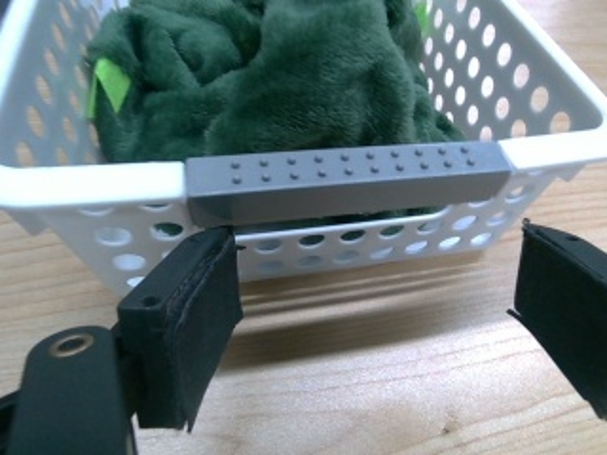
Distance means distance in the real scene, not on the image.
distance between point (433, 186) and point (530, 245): 1.1 inches
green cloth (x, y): (266, 76)
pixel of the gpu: not in this picture
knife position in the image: no knife visible
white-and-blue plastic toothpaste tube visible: no
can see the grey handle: yes
